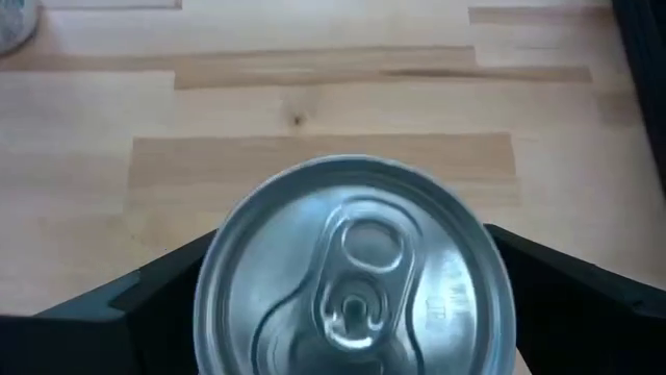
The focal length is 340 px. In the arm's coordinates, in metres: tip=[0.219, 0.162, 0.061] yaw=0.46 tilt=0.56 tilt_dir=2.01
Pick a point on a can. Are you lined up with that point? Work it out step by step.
Can: at (352, 284)
Going straight down, the gripper lands at: (364, 244)
Offset right in the image: about -0.007 m
Offset up in the image: about -0.010 m
Image right, in the arm's axes = (cos(yaw), sin(yaw)) = (cos(0.46), sin(0.46)) = (0.896, 0.444)
Image up, in the arm's axes = (-sin(yaw), cos(yaw)) = (-0.444, 0.896)
Move = offset right * image right + offset up * image up = -0.007 * (0.896, 0.444) + (-0.010) * (-0.444, 0.896) = (-0.002, -0.012) m
Goal = tip + move = (0.219, 0.162) + (-0.002, -0.012) = (0.217, 0.150) m
Length of the move = sqrt((-0.002)^2 + (-0.012)^2) = 0.012 m
Lined up (within 0.02 m)? 0.012 < 0.02, so yes
